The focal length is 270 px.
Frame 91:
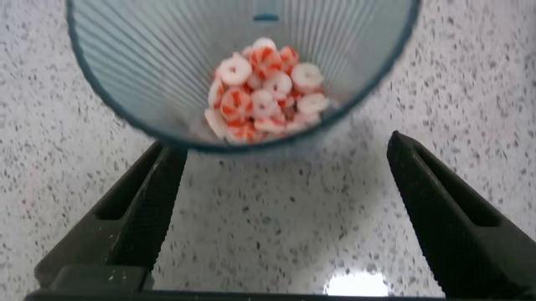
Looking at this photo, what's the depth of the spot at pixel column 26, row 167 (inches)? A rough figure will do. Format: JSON {"result_in": 7}
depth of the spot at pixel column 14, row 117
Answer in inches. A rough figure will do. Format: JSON {"result_in": 7}
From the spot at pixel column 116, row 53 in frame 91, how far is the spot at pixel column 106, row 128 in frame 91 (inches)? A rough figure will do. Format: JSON {"result_in": 5}
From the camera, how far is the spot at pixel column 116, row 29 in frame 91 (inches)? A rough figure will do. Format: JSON {"result_in": 3}
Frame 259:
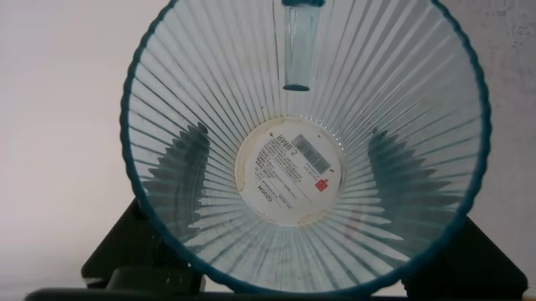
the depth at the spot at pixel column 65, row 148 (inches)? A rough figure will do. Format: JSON {"result_in": 13}
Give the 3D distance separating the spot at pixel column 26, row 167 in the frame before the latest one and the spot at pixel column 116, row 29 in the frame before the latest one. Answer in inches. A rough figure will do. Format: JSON {"result_in": 6}
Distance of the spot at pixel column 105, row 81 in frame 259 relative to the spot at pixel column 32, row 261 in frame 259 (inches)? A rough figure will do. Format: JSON {"result_in": 9}
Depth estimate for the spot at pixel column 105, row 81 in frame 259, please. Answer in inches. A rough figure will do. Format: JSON {"result_in": 13}
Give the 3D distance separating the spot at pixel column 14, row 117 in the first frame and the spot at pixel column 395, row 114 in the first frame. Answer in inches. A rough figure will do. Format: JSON {"result_in": 10}
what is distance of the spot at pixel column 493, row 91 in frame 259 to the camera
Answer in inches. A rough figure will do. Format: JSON {"result_in": 14}
